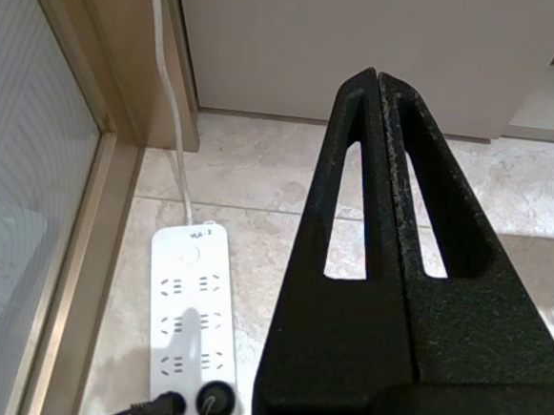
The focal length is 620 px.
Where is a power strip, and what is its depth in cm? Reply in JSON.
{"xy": [190, 249], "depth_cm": 73.1}
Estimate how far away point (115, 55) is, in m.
0.641
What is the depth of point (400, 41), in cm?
67.2
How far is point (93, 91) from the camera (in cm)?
62.6
